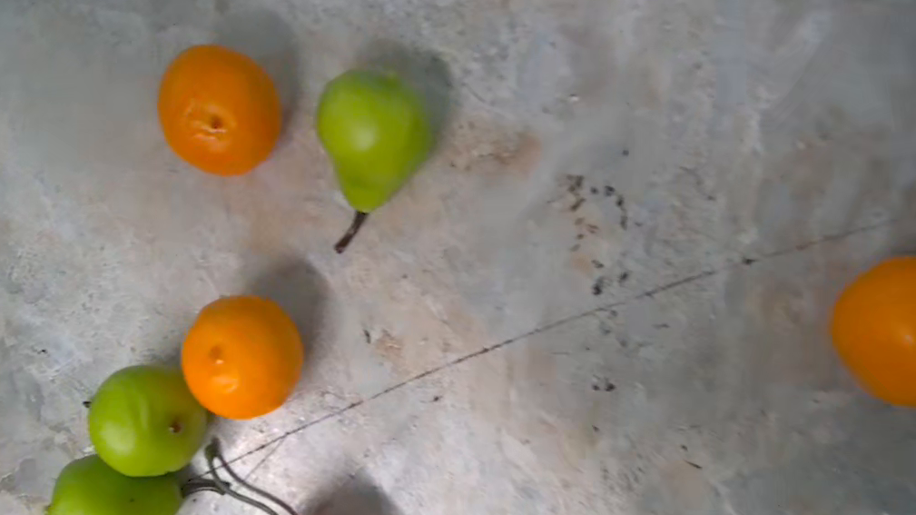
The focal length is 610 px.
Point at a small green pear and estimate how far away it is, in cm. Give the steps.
Location: (375, 132)
Endpoints: (333, 163), (431, 148)
Size in the image = sqrt((431 - 333)**2 + (163 - 148)**2) = 99 px
Physical size ~ 2.6 cm
Depth = focal length * physical size / size in the image = 610 * 2.6 / 99 = 16.0 cm
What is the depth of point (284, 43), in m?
0.184
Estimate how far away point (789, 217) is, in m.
0.158
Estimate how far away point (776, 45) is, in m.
0.158
